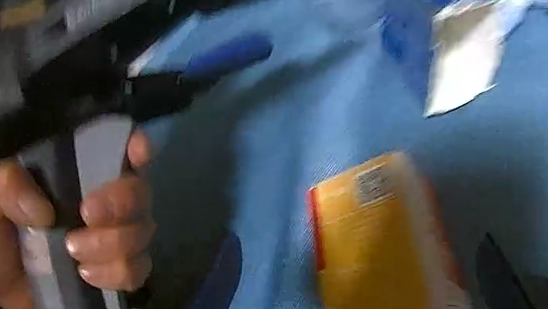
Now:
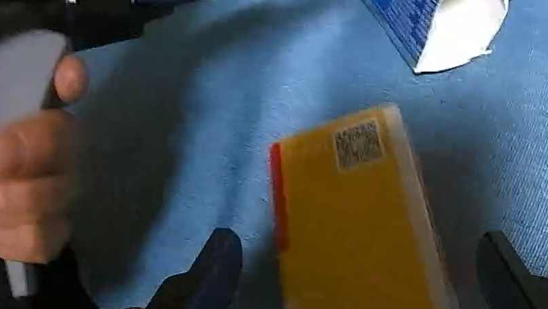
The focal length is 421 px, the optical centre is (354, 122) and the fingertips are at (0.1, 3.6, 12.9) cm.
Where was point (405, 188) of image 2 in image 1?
[411, 216]
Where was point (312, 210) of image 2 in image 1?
[341, 238]
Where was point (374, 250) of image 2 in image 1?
[385, 262]
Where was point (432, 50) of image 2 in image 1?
[437, 95]
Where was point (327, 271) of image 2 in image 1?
[350, 280]
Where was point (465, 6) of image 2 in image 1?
[463, 52]
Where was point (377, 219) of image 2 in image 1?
[387, 239]
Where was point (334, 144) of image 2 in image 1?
[354, 186]
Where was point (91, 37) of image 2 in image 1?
[150, 112]
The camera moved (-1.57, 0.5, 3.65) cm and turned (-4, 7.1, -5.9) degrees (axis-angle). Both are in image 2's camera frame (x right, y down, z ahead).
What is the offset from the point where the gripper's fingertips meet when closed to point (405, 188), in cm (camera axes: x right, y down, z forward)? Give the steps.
Same point in image 1: (411, 216)
Lens distortion: small
Without the rotation = (411, 216) rotated by (4, -7.1, 5.9) degrees = (350, 188)
Parallax in x = 350 - 405 = -55 px
Pixels from centre = 350 - 354 = -4 px
Depth = (focal length * move right - pixels from centre * move ahead) / parallax = (421 * (-1.57) - (-4) * 3.65) / (-55) = (-660.97 - (-14.6)) / (-55) = -646.37 / (-55) = 11.8 cm
Right of the camera = (x - centre x) * depth / focal length = (405 - 354) * 11.8 / 421 = 1.4 cm
Down from the camera = (y - centre y) * depth / focal length = (188 - 122) * 11.8 / 421 = 1.8 cm
Offset = (right, down, depth) - fingertips = (1.4, 1.8, 11.8) - (0.1, 3.6, 12.9) = (1.3, -1.8, -1.1) cm
Would closing now pinch that exact spot? no
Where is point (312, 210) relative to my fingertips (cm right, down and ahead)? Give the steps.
Same point in image 1: (341, 238)
Lens distortion: small
Without the rotation = (341, 238) rotated by (4, -7.1, 5.9) degrees = (279, 204)
Parallax in x = 279 - 312 = -33 px
Pixels from centre = 279 - 354 = -75 px
Depth = (focal length * move right - pixels from centre * move ahead) / parallax = (421 * (-1.57) - (-75) * 3.65) / (-33) = (-660.97 - (-273.75)) / (-33) = -387.22 / (-33) = 11.7 cm
Right of the camera = (x - centre x) * depth / focal length = (312 - 354) * 11.7 / 421 = -1.2 cm
Down from the camera = (y - centre y) * depth / focal length = (210 - 122) * 11.7 / 421 = 2.4 cm
Offset = (right, down, depth) - fingertips = (-1.2, 2.4, 11.7) - (0.1, 3.6, 12.9) = (-1.3, -1.2, -1.2) cm
Would closing now pinch that exact spot? maybe
